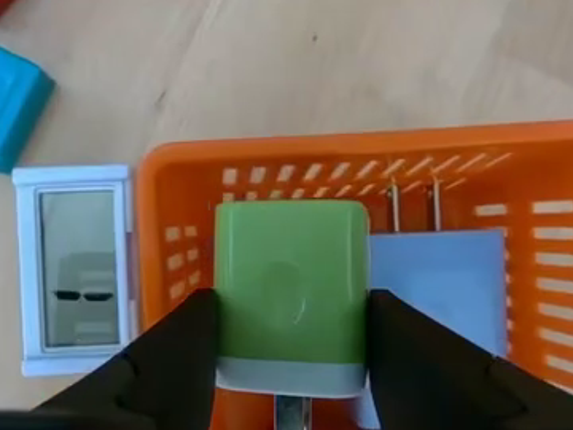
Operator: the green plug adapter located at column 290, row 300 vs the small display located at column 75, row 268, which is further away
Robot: The small display
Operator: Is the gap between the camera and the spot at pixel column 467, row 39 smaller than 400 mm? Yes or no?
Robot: Yes
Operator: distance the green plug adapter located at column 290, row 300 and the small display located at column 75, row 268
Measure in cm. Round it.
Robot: About 8 cm
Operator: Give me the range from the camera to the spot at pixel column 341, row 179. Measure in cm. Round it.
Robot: About 14 cm
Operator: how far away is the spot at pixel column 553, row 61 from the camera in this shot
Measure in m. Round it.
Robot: About 0.19 m
